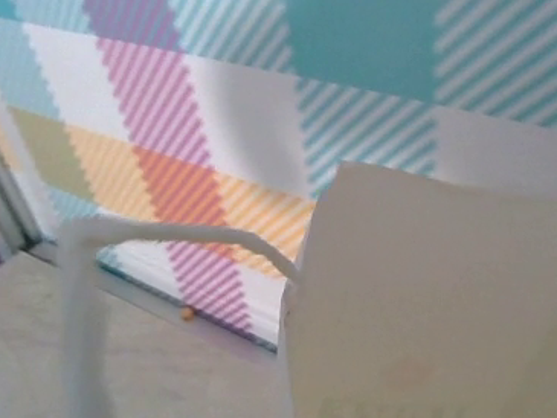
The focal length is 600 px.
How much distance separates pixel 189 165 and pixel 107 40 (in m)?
0.101

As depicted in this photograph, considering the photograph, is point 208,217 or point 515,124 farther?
point 208,217

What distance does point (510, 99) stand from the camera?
0.870 ft

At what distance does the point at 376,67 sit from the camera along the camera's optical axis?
0.993 ft

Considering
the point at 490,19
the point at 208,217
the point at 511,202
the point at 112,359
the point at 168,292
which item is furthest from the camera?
the point at 168,292

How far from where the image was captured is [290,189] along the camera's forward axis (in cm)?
39.8

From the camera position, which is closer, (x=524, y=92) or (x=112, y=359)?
(x=524, y=92)

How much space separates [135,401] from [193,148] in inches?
8.37

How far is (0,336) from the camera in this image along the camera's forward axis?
22.86 inches

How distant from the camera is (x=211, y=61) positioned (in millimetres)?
378

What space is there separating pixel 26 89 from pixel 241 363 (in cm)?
30.0

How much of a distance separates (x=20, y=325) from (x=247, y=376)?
23.8 cm

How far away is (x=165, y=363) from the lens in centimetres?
52.0

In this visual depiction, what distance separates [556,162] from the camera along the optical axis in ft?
0.874

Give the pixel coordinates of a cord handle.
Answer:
(90, 330)

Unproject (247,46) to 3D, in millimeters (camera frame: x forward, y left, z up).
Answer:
(352, 17, 93)

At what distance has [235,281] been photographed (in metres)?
0.509

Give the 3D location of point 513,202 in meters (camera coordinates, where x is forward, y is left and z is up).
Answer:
(0.284, -0.115, 0.004)
